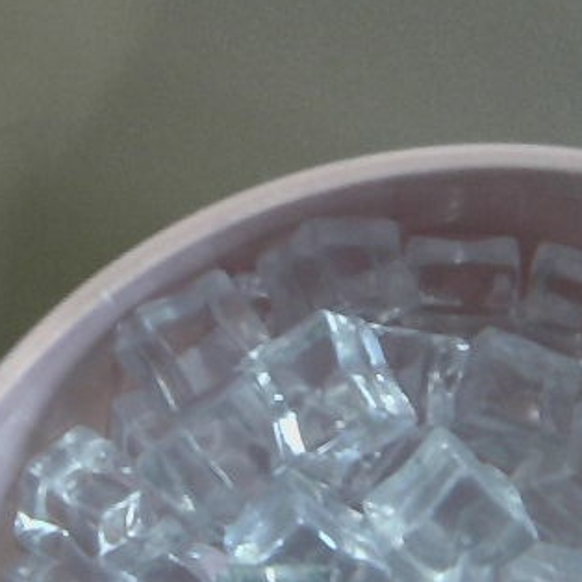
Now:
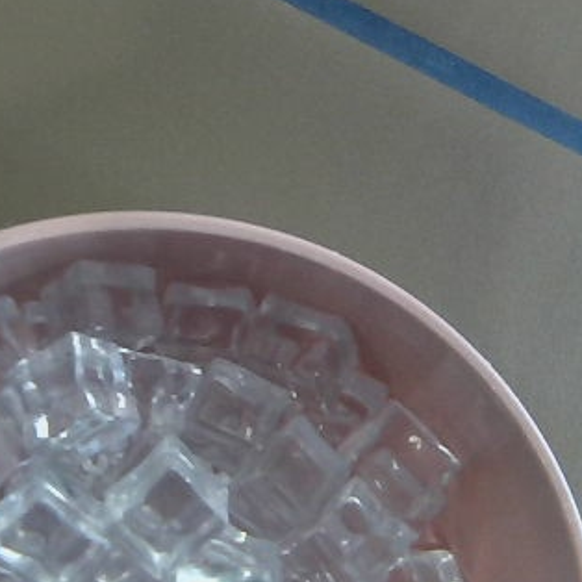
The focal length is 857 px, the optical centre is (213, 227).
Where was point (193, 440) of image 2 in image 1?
[463, 430]
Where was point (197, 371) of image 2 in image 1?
[463, 346]
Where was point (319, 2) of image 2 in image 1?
out of view
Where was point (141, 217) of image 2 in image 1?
[440, 155]
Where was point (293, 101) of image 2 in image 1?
out of view
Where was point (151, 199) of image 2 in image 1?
[355, 135]
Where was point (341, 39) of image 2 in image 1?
out of view
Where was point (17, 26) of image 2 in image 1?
out of view
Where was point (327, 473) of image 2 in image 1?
out of view
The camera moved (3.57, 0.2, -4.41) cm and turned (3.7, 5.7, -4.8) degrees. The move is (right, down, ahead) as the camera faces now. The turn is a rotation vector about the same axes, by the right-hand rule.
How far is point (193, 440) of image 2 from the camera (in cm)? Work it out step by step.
In image 1: (463, 430)
Lens distortion: small
Without the rotation = (463, 430) rotated by (-3.7, -5.7, 4.8) degrees = (357, 501)
Shift in x = 357 - 193 = 164 px
Pixels from centre = 357 - 213 = 144 px
Depth = (focal length * move right - pixels from centre * move ahead) / shift = (857 * 3.57 - 144 * (-4.41)) / 164 = (3059.49 - (-635.04)) / 164 = 3694.53 / 164 = 22.5 cm
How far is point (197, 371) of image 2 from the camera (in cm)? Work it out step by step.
In image 1: (463, 346)
Lens distortion: small
Without the rotation = (463, 346) rotated by (-3.7, -5.7, 4.8) degrees = (362, 416)
Shift in x = 362 - 197 = 165 px
Pixels from centre = 362 - 213 = 149 px
Depth = (focal length * move right - pixels from centre * move ahead) / shift = (857 * 3.57 - 149 * (-4.41)) / 165 = (3059.49 - (-657.09)) / 165 = 3716.58 / 165 = 22.5 cm
